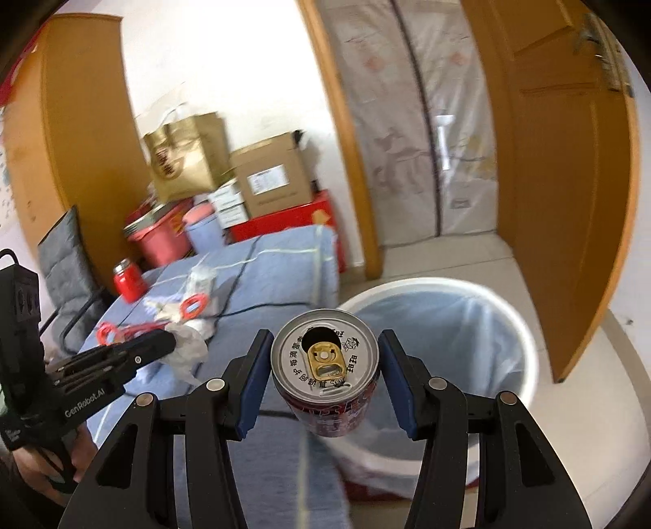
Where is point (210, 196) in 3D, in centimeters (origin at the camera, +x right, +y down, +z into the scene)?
(-43.2, -29.5, 85.5)

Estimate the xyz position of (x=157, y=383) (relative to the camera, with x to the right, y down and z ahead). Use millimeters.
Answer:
(-228, 151, 264)

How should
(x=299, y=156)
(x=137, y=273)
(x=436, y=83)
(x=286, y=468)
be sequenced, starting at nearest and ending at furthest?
1. (x=286, y=468)
2. (x=137, y=273)
3. (x=299, y=156)
4. (x=436, y=83)

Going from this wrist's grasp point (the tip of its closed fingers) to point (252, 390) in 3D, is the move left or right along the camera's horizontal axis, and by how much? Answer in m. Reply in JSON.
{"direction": "left", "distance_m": 0.026}

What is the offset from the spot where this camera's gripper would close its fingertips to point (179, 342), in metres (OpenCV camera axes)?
(-0.111, 0.016, 0.034)

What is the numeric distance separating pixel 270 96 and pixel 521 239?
127.1 cm

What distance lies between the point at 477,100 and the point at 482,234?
798 mm

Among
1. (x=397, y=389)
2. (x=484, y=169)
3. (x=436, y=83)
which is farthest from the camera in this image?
(x=484, y=169)

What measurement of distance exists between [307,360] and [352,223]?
101.6 cm

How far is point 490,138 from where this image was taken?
38.89 inches

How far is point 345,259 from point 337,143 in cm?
52.2

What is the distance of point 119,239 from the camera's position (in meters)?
0.802

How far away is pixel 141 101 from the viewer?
78.7 centimetres

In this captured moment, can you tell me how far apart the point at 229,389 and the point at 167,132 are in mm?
937

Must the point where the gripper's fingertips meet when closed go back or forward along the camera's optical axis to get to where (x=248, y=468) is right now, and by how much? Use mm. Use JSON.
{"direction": "forward", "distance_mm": 31}

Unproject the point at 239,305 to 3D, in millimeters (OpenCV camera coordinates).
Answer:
(-131, 49, 374)

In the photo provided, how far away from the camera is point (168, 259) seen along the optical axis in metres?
0.907

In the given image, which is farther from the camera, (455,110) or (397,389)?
(455,110)

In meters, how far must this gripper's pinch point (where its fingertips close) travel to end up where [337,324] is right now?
0.019

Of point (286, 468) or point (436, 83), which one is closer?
point (286, 468)

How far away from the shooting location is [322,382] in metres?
0.093

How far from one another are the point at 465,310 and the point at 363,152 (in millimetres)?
1082

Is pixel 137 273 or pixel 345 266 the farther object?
pixel 345 266

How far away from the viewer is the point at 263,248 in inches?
20.68

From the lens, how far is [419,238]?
139.6 centimetres

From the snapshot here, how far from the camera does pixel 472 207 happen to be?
4.028 ft

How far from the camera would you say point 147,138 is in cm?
64.5
